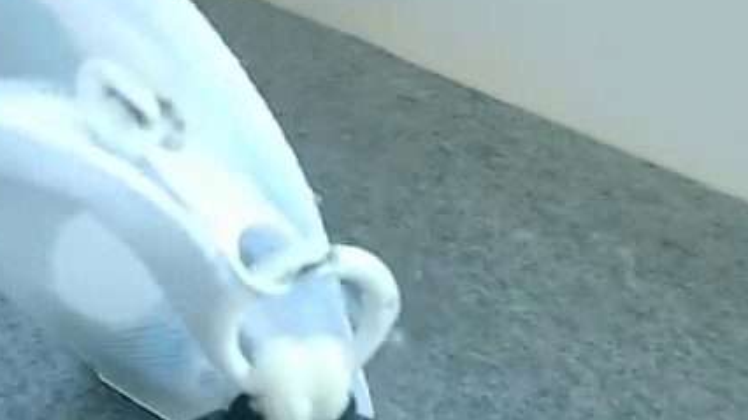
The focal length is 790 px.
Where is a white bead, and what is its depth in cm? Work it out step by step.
Position in the image: (294, 378)
Opposite edges: (248, 389), (350, 384)
Size in the image = sqrt((350 - 248)^2 + (389 - 384)^2) = 102 px
Physical size: about 1.5 cm
Depth = focal length * physical size / size in the image = 790 * 1.5 / 102 = 11.6 cm
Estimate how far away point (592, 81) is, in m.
0.467
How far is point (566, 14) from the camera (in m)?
0.458
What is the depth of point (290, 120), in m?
0.449
